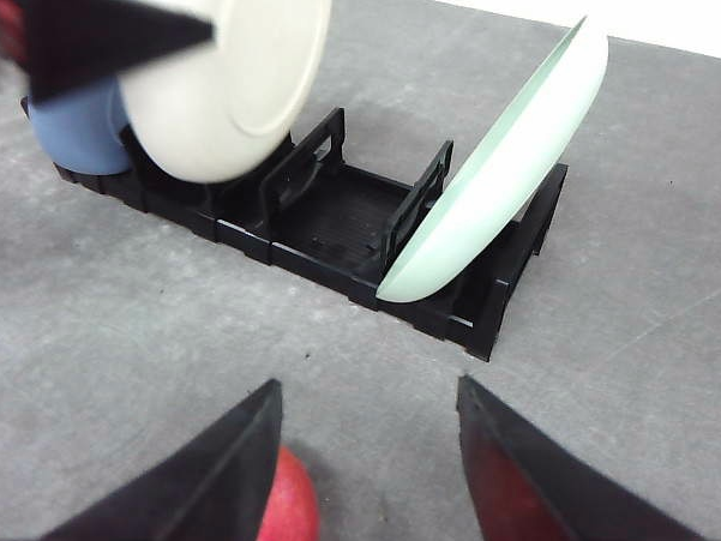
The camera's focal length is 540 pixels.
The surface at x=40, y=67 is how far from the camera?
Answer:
approximately 22.4 cm
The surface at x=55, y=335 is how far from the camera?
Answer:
approximately 37.6 cm
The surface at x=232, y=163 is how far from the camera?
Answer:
approximately 31.8 cm
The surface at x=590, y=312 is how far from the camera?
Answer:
approximately 37.7 cm
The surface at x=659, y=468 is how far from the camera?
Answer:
approximately 30.7 cm
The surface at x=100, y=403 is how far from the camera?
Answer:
approximately 34.2 cm
